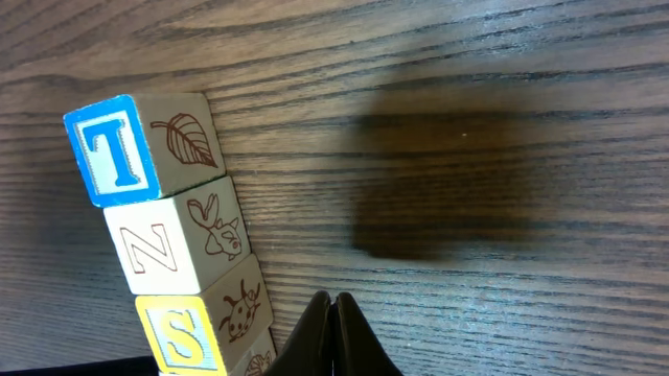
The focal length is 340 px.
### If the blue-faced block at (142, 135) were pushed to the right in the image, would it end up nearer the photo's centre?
yes

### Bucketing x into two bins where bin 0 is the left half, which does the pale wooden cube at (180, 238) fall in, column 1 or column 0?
column 0

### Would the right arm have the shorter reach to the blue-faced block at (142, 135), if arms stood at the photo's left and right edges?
no

